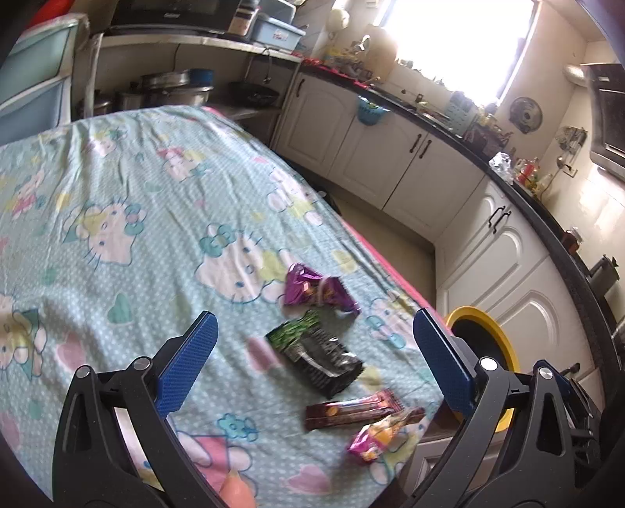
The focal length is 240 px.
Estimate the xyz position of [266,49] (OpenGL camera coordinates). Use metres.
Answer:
(-0.205, 0.910, -0.804)

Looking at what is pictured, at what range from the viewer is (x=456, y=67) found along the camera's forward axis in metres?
1.185

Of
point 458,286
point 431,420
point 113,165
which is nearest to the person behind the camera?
point 431,420

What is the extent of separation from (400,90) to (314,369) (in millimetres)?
1933

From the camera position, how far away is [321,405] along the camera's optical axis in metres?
0.158

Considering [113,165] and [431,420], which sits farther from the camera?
[113,165]

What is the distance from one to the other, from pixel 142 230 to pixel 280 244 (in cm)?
16.0

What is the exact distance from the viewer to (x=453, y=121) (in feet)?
4.476

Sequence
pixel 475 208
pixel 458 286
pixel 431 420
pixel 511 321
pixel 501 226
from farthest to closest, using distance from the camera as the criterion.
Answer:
pixel 475 208, pixel 458 286, pixel 501 226, pixel 511 321, pixel 431 420

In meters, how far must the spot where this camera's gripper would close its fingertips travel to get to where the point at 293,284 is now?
0.103

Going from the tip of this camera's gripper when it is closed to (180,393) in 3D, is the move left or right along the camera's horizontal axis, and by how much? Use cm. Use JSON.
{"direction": "left", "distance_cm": 4.8}

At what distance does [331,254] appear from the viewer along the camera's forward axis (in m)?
0.300

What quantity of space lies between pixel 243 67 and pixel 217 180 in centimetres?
144.0

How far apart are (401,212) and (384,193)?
16.2 cm

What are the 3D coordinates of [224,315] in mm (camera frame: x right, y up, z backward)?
(-75, -57, -191)

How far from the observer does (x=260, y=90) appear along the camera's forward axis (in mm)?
1145

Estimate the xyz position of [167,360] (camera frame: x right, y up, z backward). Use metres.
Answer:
(-0.051, -0.039, -0.067)

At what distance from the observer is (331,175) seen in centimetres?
149.3

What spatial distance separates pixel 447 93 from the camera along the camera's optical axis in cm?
130.4

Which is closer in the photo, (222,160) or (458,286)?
(222,160)

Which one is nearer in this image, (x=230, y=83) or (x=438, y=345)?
(x=438, y=345)

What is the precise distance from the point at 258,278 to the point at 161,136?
0.349m

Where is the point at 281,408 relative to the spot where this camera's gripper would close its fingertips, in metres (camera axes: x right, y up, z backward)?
(-0.023, -0.086, -0.022)

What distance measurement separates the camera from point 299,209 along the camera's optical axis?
336 millimetres

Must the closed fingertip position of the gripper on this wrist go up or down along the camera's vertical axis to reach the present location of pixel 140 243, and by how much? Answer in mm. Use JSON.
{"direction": "up", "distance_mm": 40}

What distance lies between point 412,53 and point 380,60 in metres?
0.287

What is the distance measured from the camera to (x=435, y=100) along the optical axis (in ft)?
4.463
